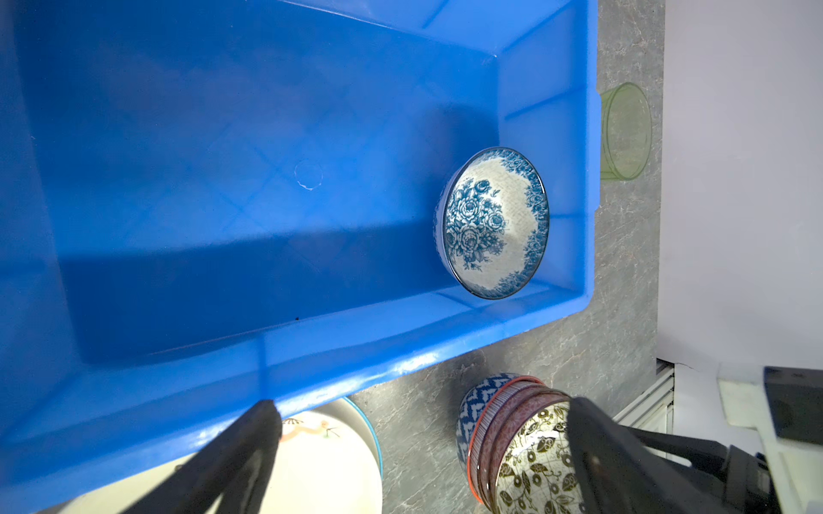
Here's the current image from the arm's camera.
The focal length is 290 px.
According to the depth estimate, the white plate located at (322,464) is 8.4 inches from the camera.
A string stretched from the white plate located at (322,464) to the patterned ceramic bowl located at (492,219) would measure 9.5 inches.
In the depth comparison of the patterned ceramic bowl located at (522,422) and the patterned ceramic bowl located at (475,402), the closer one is the patterned ceramic bowl located at (522,422).
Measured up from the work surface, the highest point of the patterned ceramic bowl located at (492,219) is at 2.5 inches.
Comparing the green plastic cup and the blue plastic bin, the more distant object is the green plastic cup.
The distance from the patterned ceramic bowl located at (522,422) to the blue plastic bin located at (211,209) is 10.7 inches.
